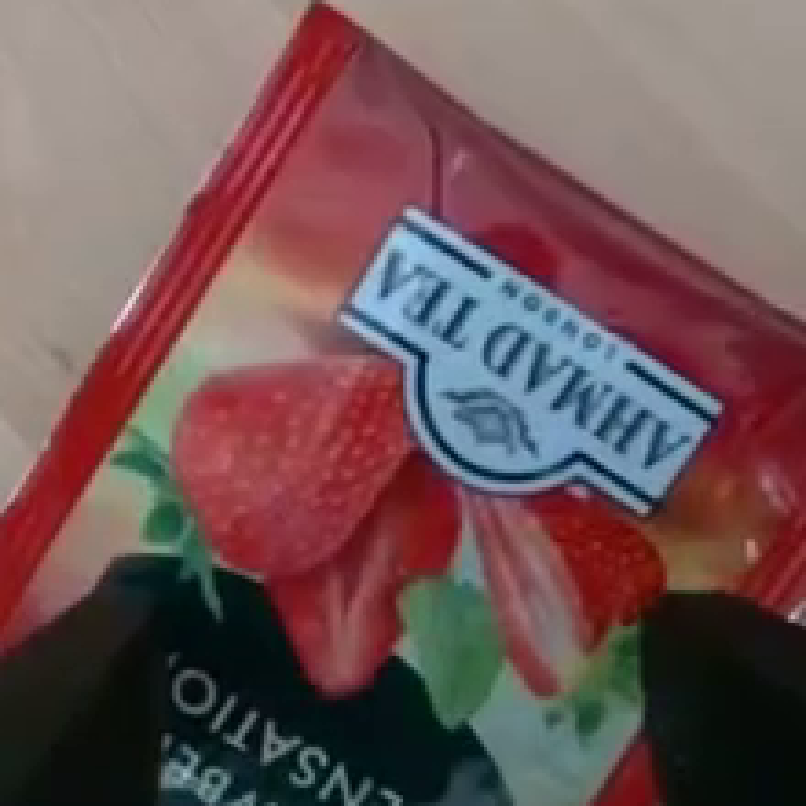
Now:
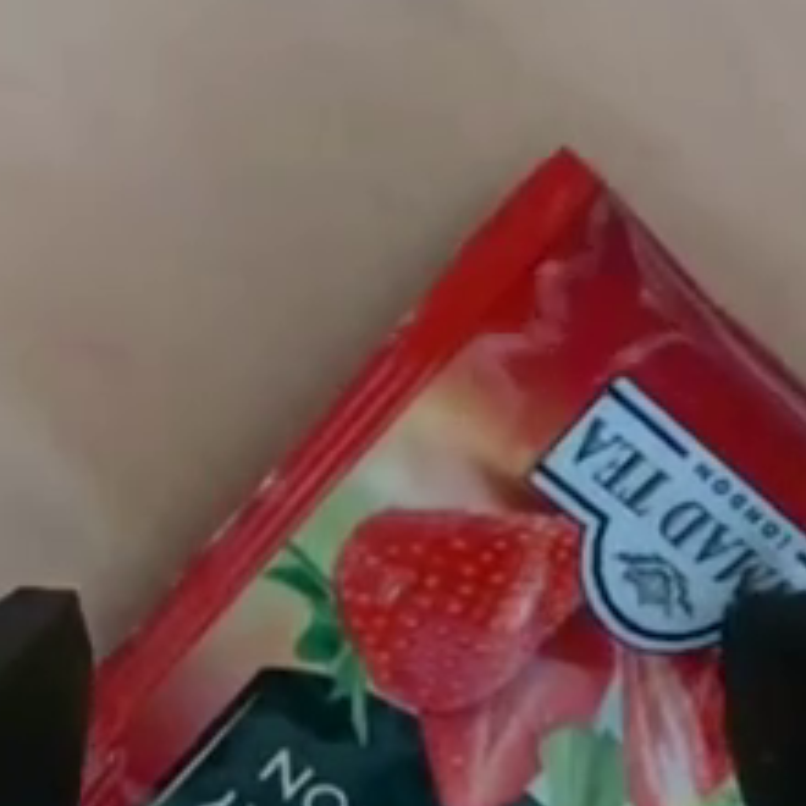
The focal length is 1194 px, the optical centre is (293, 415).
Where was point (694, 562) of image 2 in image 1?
moved
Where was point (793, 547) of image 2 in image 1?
moved
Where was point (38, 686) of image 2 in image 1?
on the gripper
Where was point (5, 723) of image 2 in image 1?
on the gripper
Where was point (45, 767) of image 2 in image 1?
on the gripper
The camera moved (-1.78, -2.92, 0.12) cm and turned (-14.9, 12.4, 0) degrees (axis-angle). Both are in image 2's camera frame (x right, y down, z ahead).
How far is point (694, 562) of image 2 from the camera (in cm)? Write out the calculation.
In image 1: it moved, so can't triangulate
Depth ≈ 9.6 cm
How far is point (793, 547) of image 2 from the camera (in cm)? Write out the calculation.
In image 1: it moved, so can't triangulate
Depth ≈ 9.5 cm
